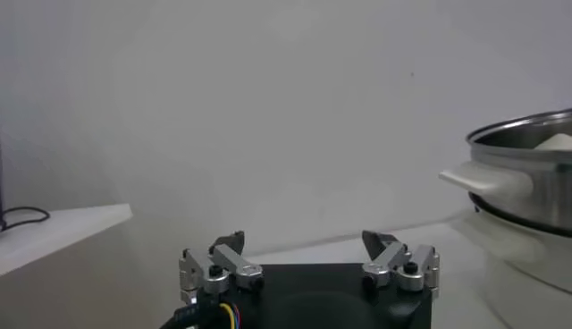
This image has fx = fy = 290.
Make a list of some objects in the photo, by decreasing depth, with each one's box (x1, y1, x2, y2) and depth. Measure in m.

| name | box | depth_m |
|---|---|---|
| white electric cooker | [440, 110, 572, 329] | 0.256 |
| stainless steel steamer pot | [440, 109, 572, 237] | 0.255 |

